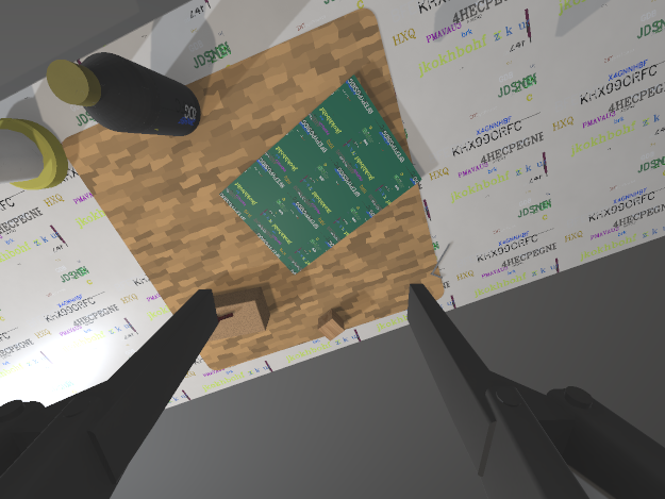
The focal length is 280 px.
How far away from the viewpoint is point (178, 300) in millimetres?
466

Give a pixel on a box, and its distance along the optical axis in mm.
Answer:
[244, 313], 426 mm

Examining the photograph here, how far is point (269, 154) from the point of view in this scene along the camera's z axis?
37.7 centimetres

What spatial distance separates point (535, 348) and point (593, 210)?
1166 mm

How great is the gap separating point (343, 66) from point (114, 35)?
932mm

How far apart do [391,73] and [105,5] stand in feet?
3.285

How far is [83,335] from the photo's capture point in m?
0.485

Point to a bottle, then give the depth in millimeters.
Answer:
(126, 95), 244 millimeters

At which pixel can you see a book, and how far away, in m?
[322, 179], 0.391 m

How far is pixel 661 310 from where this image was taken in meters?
1.263

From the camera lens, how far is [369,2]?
336 mm

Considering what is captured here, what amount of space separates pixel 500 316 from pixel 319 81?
1.281 m

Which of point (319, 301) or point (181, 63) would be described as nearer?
point (181, 63)

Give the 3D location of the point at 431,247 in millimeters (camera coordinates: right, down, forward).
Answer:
(158, -4, 447)

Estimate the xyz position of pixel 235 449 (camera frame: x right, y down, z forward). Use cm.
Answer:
(-52.3, 107.7, 149.1)

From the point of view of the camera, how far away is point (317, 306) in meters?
0.479

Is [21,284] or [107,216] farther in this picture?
[21,284]

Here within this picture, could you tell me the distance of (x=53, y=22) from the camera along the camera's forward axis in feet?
2.719

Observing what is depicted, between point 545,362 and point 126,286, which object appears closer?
point 126,286

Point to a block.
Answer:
(331,325)

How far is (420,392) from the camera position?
1.389 meters

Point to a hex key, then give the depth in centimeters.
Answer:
[438, 263], 45.5 centimeters
